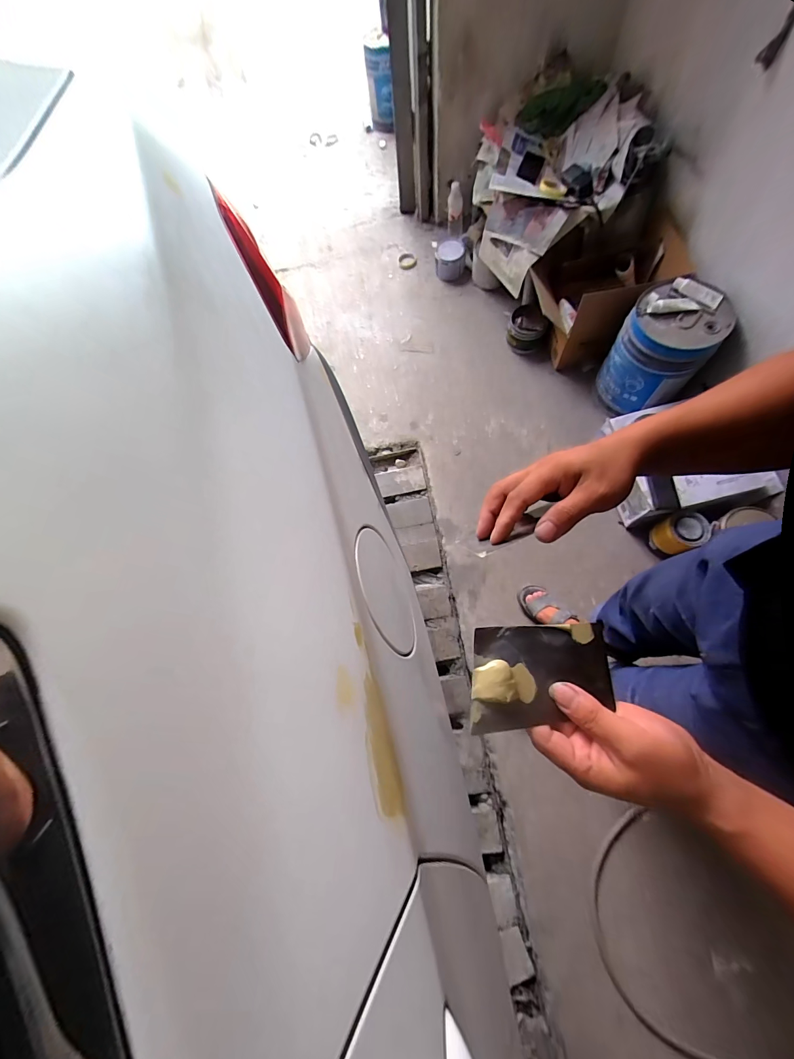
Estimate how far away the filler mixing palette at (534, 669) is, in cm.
29.3
